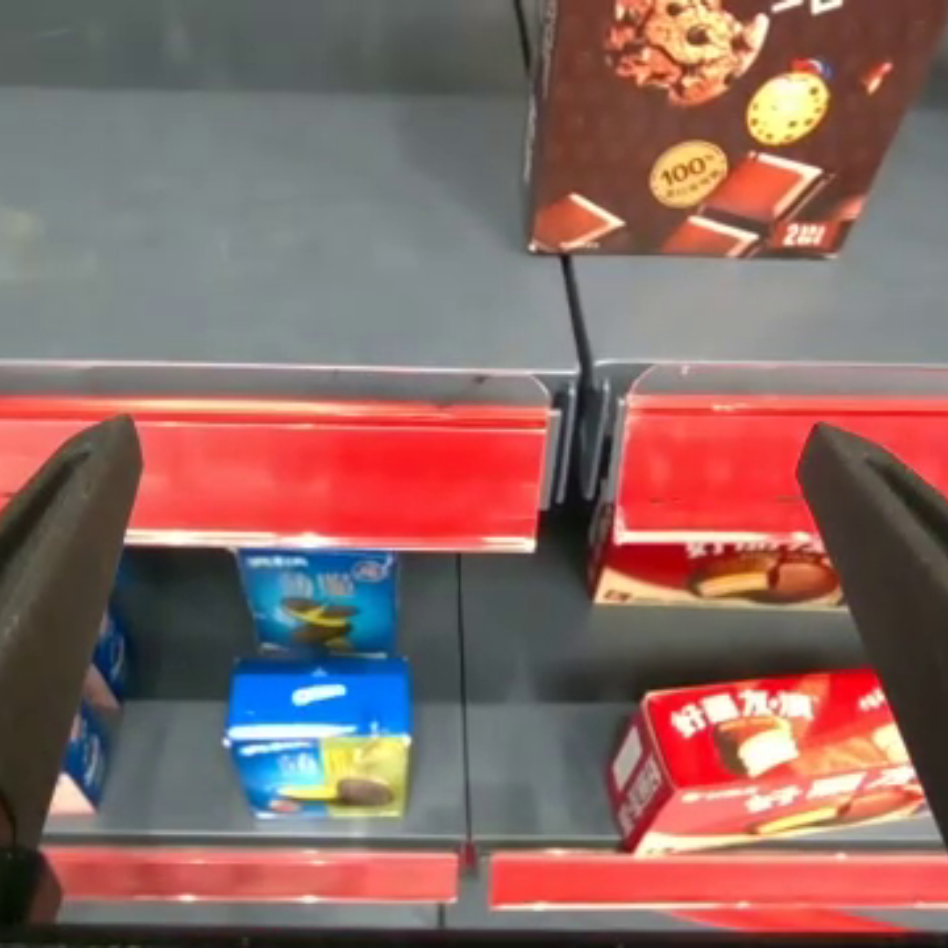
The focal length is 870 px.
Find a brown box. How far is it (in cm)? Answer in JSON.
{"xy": [720, 106], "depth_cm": 21.1}
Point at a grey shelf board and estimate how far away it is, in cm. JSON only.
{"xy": [82, 193], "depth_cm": 26.3}
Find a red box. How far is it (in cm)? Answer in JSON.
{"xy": [762, 759], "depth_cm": 47.7}
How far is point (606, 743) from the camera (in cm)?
58.2
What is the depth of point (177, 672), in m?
0.589
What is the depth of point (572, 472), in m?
0.244
